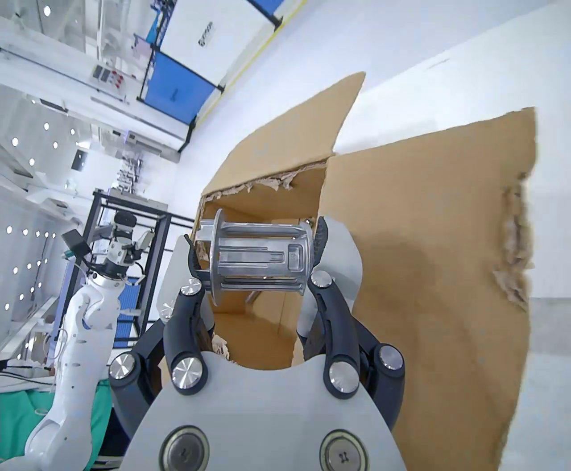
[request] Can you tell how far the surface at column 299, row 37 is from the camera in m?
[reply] It's 1.86 m away.
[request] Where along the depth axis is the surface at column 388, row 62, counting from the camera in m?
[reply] I'd estimate 1.10 m.
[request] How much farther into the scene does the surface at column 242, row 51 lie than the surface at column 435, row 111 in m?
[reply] It's 2.51 m deeper.
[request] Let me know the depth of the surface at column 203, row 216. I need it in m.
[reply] The surface at column 203, row 216 sits about 0.41 m away.
